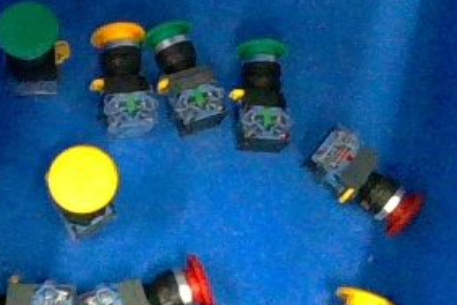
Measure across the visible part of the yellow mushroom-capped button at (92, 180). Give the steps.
Physical size ≈ 3.8 cm
Endpoints: (54, 205), (117, 165)
Apparent size = sqrt((117 - 54)^2 + (205 - 165)^2) = 75 px
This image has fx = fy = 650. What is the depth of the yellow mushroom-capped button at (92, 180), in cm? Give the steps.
Distance from the camera = focal length * physical size / apparent size = 650 * 3.8 / 75 = 32.9 cm
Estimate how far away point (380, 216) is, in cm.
40.9
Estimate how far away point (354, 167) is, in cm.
40.8
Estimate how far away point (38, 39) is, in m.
0.370
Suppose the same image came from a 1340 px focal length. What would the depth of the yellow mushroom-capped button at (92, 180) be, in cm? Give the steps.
Distance from the camera = focal length * physical size / apparent size = 1340 * 3.8 / 75 = 67.9 cm
